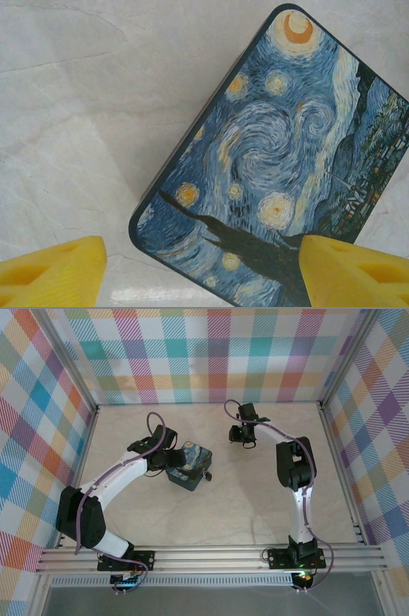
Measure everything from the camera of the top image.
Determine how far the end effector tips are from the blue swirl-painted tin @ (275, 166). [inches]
3.0 inches
